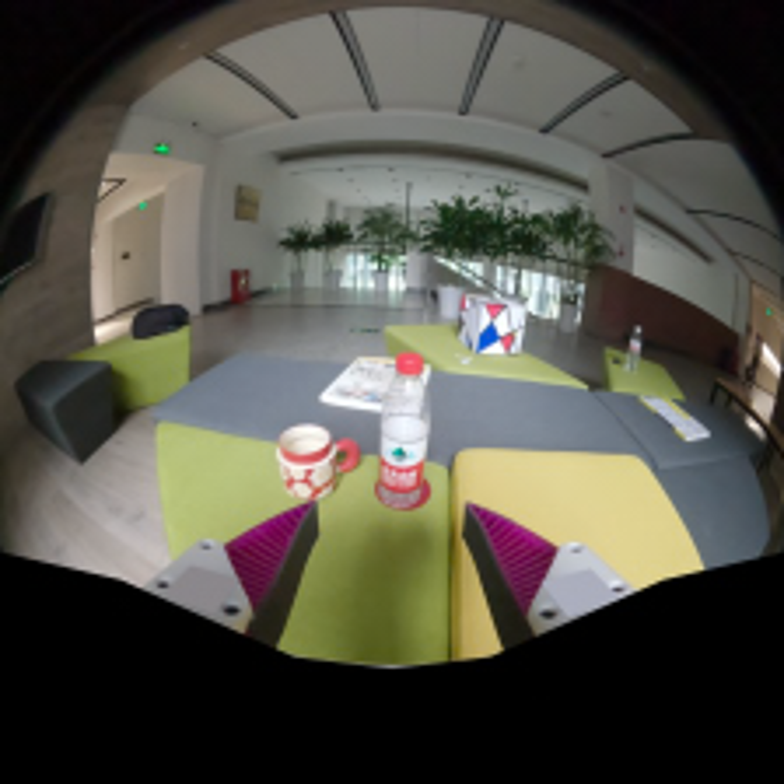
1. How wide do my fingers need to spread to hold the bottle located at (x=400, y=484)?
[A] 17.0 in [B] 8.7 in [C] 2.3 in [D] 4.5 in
[C] 2.3 in
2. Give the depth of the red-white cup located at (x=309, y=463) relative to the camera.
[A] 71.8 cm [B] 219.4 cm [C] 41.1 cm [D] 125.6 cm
[C] 41.1 cm
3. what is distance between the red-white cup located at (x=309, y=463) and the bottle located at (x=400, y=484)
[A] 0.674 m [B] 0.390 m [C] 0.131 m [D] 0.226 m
[C] 0.131 m
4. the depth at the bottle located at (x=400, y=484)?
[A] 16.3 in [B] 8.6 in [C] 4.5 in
[A] 16.3 in
